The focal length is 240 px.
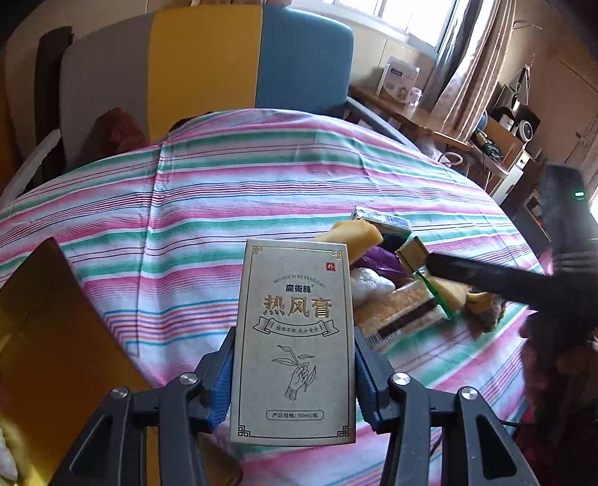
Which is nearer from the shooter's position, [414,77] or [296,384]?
[296,384]

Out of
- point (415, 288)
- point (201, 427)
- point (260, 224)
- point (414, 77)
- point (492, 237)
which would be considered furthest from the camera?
point (414, 77)

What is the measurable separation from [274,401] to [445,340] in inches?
9.54

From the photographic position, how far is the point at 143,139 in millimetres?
612

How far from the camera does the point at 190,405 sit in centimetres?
6.0

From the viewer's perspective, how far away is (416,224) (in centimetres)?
37.0

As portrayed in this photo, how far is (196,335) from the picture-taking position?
0.593 ft

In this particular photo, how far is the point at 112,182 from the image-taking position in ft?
0.945

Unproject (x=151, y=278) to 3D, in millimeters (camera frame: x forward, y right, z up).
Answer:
(212, -149, -33)

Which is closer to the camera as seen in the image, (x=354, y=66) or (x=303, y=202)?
(x=303, y=202)

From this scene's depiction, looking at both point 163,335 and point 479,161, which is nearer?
point 163,335

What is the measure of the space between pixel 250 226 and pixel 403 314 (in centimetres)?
19.2

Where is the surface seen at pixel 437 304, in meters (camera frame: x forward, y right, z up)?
(0.210, 0.139, -0.058)

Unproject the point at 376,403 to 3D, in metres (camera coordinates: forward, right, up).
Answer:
(0.065, 0.026, -0.052)

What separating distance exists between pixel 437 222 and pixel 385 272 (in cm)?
24.2

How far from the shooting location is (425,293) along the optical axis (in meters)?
0.216

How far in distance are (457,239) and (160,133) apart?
0.920 m

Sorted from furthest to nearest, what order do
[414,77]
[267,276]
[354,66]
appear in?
[354,66], [414,77], [267,276]

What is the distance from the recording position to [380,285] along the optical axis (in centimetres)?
21.7

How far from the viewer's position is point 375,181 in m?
0.421

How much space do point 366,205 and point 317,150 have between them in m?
0.128

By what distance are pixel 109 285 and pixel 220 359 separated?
19.3cm

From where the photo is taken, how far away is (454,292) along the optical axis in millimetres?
238
